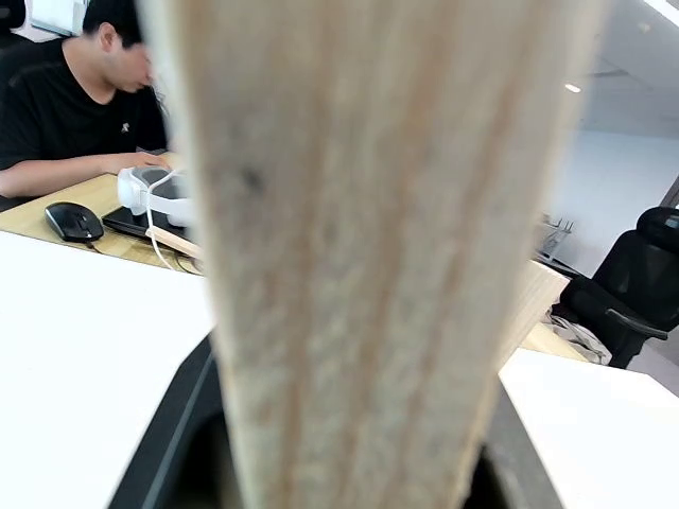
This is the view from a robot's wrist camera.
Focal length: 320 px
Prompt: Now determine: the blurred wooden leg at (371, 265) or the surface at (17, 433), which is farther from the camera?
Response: In this photo, of the blurred wooden leg at (371, 265) and the surface at (17, 433), the more distant one is the surface at (17, 433).

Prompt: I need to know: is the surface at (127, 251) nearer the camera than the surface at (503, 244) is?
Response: no

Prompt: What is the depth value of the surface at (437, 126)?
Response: In this image, the depth of the surface at (437, 126) is roughly 0.039 m.

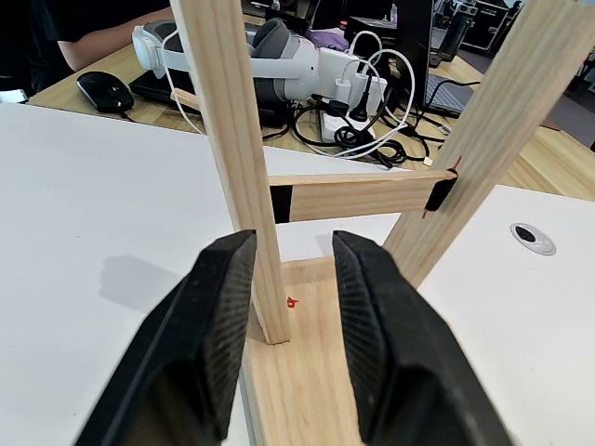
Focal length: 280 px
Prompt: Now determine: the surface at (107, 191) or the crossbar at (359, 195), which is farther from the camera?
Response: In this photo, of the surface at (107, 191) and the crossbar at (359, 195), the more distant one is the surface at (107, 191).

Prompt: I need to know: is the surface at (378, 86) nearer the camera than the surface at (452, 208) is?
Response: no

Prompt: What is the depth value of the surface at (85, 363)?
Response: In this image, the depth of the surface at (85, 363) is roughly 0.188 m.

